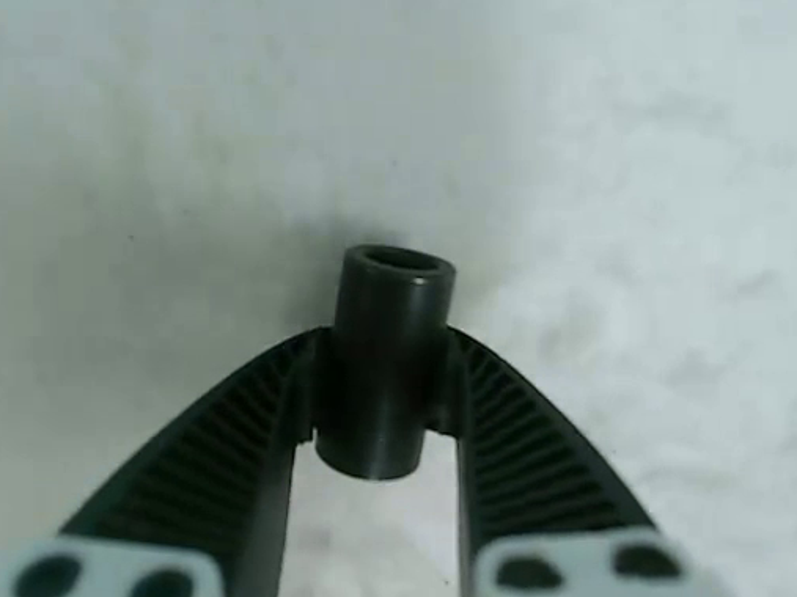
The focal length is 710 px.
What would you say the width of the black sleeve at pixel x=389, y=358 is? Answer: Something like 19 mm.
What would a ruler say the black sleeve at pixel x=389, y=358 is, lengthwise? Answer: 40 mm end to end.
How far off is the black sleeve at pixel x=389, y=358 from whoever took this picture? Answer: The depth is 114 mm.
